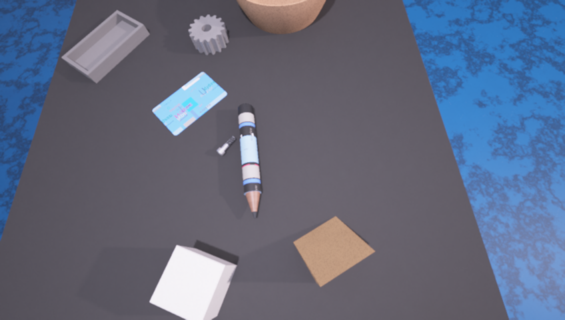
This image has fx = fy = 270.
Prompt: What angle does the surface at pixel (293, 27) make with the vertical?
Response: 22 deg

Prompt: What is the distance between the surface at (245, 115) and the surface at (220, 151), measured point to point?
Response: 5.2 centimeters

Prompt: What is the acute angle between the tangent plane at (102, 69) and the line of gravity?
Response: 0 deg

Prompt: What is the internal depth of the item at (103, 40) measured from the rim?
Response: 1.2 centimeters

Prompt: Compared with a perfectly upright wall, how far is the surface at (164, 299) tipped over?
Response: 90 deg

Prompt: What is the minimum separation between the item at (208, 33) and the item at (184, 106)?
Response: 3.1 centimeters

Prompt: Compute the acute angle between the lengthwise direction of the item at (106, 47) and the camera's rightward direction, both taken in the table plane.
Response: 55 deg

